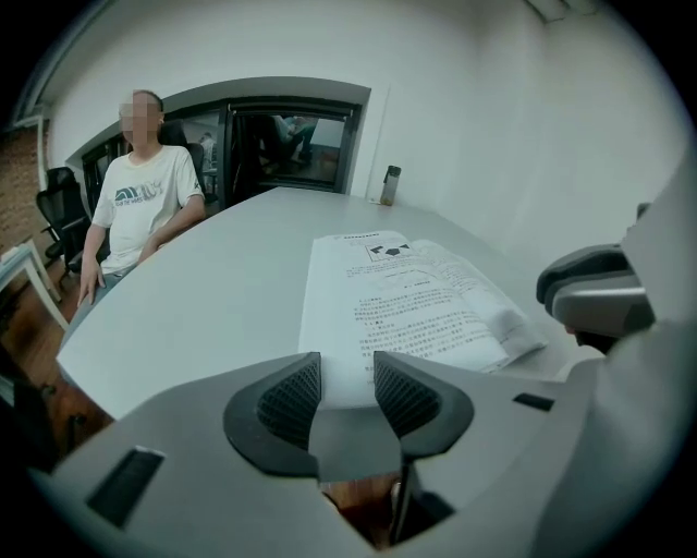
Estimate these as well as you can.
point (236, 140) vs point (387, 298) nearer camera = point (387, 298)
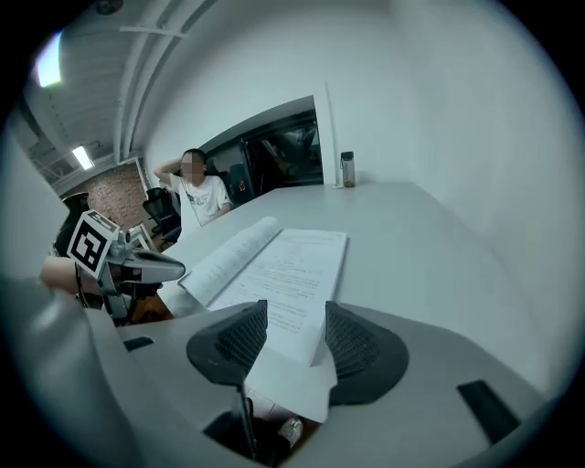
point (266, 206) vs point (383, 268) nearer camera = point (383, 268)
